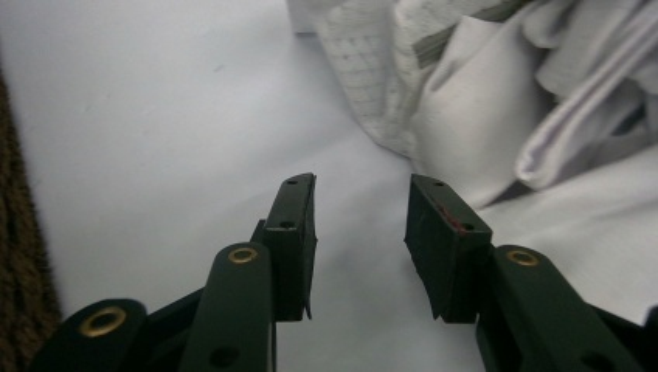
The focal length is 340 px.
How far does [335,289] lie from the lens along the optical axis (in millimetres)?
122

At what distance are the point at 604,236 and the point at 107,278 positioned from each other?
0.182 m

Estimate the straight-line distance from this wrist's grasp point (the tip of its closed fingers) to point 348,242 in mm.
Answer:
20

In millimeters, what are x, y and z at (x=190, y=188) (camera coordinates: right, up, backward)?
(-56, -1, -136)

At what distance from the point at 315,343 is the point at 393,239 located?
46 mm

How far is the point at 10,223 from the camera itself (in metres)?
0.118

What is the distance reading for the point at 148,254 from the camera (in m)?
0.128

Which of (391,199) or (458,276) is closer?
(458,276)

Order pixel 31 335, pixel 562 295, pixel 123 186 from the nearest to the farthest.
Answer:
pixel 562 295 < pixel 31 335 < pixel 123 186

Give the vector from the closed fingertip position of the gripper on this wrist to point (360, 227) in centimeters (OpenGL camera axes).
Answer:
(0.3, -0.8, -1.6)

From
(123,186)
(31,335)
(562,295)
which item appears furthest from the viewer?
(123,186)

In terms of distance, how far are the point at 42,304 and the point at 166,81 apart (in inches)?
3.91

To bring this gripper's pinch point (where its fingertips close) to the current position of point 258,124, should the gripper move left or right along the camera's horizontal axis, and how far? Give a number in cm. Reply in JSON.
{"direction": "left", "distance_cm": 4.0}

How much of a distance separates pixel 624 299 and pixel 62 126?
22.5 centimetres

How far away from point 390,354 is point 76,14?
212 mm

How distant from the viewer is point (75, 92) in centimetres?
15.2

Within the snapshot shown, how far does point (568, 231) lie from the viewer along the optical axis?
11.8cm

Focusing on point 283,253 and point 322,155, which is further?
point 322,155

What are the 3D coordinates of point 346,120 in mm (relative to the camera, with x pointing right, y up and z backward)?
(8, 29, -145)

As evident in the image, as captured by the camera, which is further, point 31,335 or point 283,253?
point 31,335

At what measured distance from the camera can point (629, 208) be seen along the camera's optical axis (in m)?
0.120

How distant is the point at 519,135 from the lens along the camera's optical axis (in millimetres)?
112

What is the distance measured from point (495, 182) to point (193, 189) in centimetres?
11.1

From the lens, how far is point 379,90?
0.132 m

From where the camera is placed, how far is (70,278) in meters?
0.125

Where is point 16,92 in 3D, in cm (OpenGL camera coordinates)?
(-14.3, 4.3, -15.3)

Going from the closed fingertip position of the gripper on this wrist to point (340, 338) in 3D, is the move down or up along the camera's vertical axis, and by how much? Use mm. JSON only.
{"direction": "down", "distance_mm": 46}
